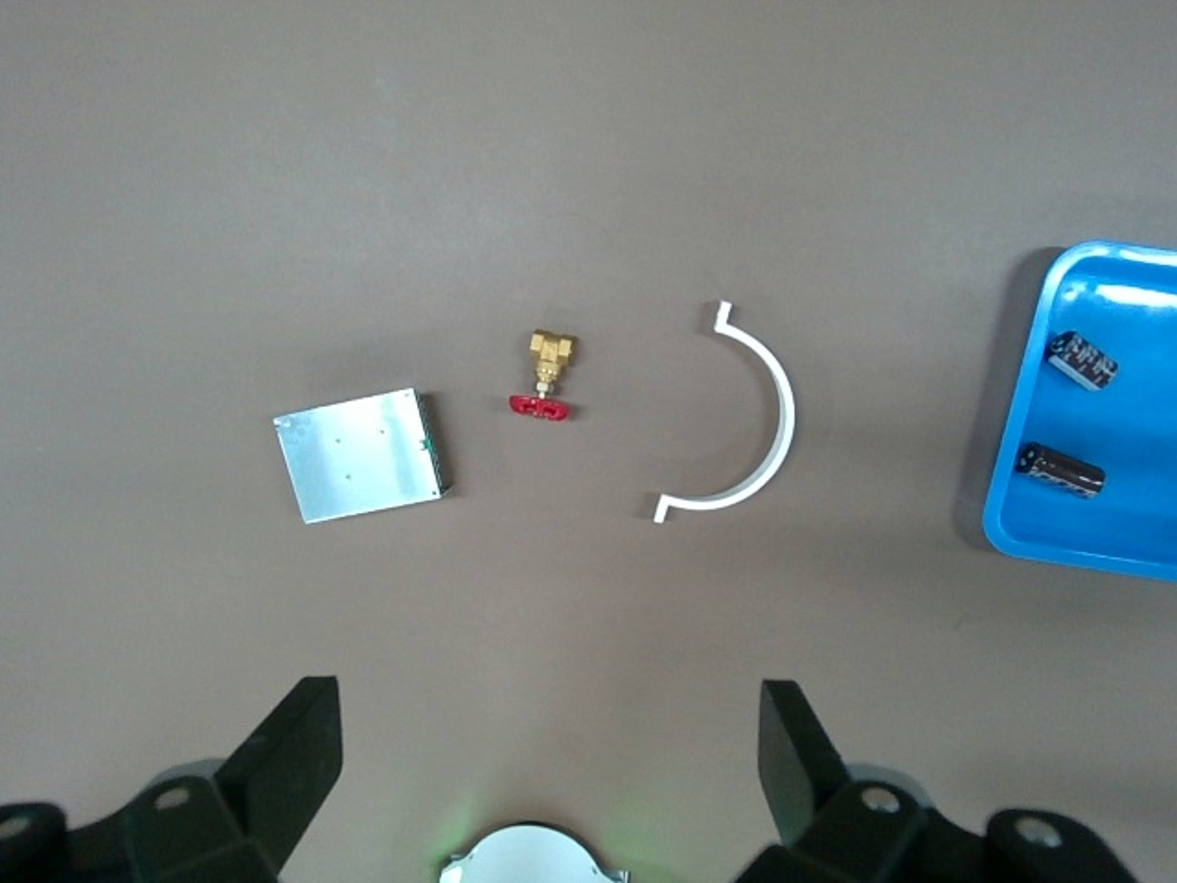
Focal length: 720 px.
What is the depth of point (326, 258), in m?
0.624
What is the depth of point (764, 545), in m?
0.648
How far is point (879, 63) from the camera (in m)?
0.565
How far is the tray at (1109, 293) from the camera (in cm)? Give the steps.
Actual span ≈ 26.4 cm
Edges: (1080, 245), (1080, 565)
Span in pixels = 565 − 245 = 320 px
Distance from the camera = focal length × actual span ÷ span in pixels = 720 × 26.4 ÷ 320 = 59.4 cm
